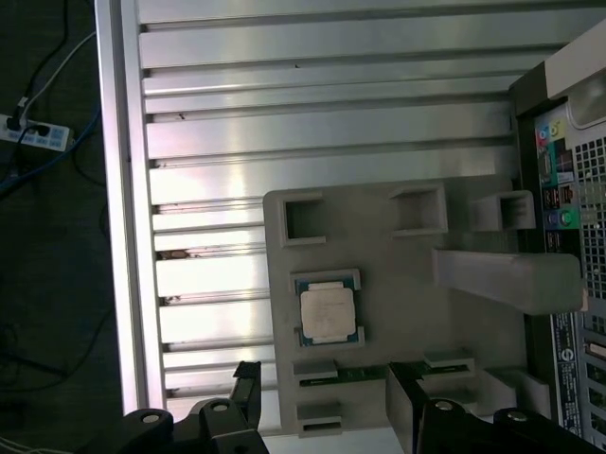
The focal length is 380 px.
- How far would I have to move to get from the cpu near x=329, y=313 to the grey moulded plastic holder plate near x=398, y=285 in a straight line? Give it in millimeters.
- 66 mm.
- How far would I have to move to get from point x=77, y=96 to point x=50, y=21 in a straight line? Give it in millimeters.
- 245 mm.
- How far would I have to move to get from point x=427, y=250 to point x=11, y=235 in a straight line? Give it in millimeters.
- 1263 mm.
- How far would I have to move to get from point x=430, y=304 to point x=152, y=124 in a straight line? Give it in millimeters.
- 285 mm.
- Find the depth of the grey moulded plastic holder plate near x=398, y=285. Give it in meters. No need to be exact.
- 0.32 m.
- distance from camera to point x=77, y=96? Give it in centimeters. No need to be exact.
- 112 cm.
